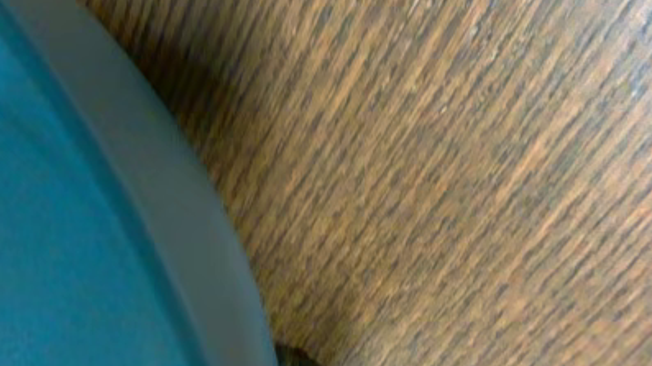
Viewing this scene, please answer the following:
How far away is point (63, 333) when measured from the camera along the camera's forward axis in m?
0.106

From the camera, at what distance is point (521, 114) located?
0.081 meters

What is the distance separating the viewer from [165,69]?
0.294 feet

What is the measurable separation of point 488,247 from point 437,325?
16 millimetres

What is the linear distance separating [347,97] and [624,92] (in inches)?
1.48

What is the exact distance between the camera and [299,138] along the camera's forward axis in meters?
0.088

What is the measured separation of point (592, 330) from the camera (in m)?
0.087

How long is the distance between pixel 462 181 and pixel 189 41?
49 millimetres

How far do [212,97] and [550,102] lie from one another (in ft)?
0.169

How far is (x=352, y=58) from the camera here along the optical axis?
0.273ft

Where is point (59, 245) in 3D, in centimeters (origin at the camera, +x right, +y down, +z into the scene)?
(-5.3, 1.2, 9.9)

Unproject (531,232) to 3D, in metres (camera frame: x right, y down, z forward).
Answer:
(0.031, 0.008, 0.085)

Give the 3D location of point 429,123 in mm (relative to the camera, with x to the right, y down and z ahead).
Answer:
(15, -9, 84)

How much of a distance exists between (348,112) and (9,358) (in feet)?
0.311

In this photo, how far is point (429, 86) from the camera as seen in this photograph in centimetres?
8.2

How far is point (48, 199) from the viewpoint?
9.7cm

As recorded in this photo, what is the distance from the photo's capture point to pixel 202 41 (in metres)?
0.087

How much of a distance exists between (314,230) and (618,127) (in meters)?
0.047
